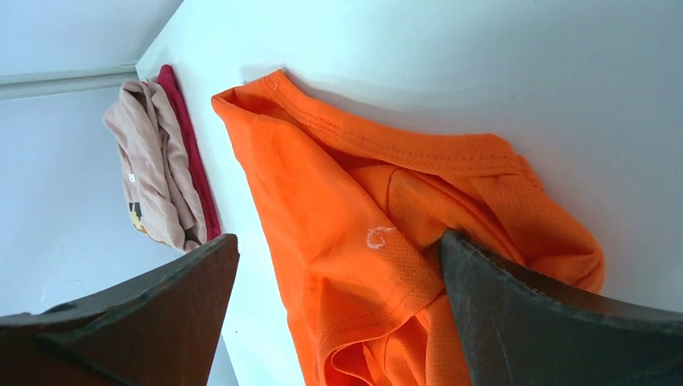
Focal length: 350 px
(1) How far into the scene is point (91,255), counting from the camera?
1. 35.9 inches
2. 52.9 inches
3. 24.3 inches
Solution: 3
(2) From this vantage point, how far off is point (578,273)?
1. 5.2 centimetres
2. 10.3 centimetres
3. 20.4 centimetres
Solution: 2
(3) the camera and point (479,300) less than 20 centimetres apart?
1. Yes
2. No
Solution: 1
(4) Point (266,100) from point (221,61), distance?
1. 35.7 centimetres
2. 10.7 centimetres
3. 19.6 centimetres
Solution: 2
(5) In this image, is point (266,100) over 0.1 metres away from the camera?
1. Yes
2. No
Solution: 1
